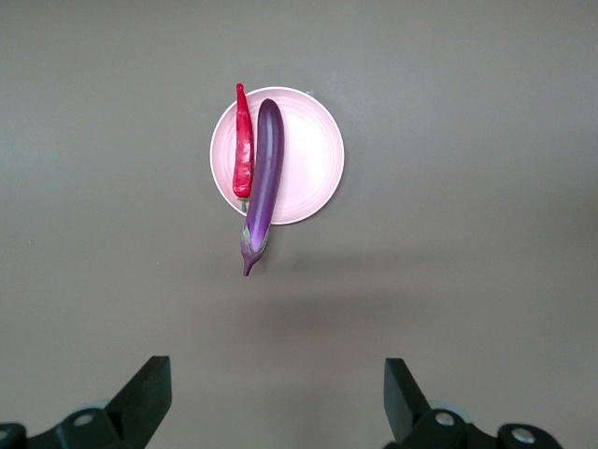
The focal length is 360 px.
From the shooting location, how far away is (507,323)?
0.560 meters

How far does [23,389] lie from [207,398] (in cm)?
33.3

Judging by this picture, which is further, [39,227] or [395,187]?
[39,227]

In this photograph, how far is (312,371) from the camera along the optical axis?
59.4 centimetres

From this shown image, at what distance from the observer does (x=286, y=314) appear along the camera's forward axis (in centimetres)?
58.4

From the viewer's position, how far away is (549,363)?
56.4cm

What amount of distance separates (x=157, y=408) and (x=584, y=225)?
0.621 meters

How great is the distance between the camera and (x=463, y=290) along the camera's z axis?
558 millimetres

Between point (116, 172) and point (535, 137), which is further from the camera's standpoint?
point (116, 172)

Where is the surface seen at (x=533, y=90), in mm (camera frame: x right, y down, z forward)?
(331, -197, 512)

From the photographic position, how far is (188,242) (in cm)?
58.0

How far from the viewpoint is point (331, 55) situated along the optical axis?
526mm

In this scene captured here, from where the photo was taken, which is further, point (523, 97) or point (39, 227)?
point (39, 227)

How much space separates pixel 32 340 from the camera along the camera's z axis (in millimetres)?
623

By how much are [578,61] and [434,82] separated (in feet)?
0.652

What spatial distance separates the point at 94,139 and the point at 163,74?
0.152 m

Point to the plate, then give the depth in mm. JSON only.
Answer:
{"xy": [309, 151], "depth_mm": 540}

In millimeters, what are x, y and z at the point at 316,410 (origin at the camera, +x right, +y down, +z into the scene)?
(24, 304, 603)
